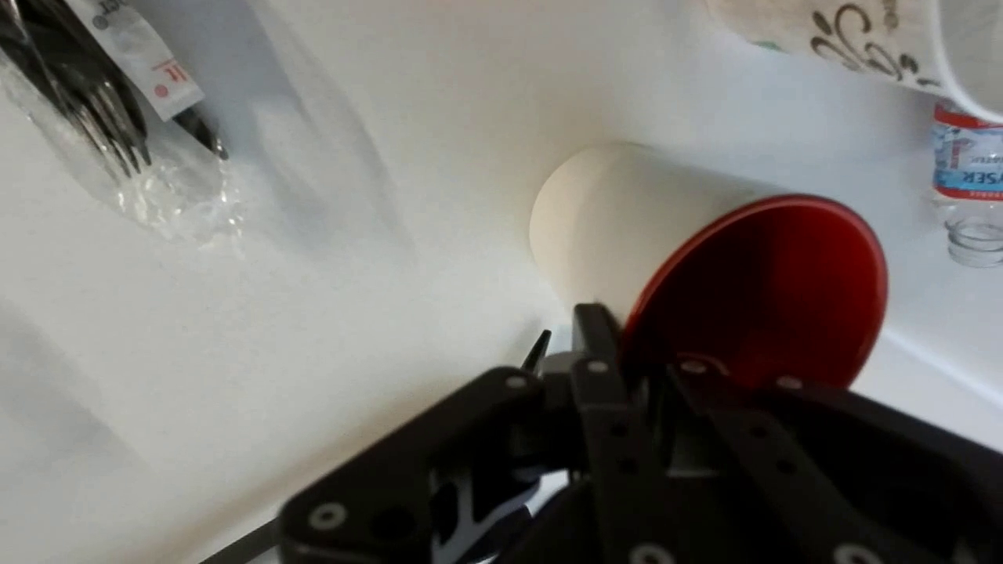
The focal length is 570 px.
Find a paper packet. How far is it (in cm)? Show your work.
Position in the image: (134, 50)
Opposite edges: (115, 64), (155, 31)
Size in the image = sqrt((155 - 115)^2 + (64 - 31)^2) = 52 px
Actual size ≈ 1.5 cm
Distance from the camera = focal length * actual size / size in the image = 570 * 1.5 / 52 = 16.4 cm
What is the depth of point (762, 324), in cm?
20.4
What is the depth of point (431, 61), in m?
0.209
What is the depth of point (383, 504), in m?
0.087
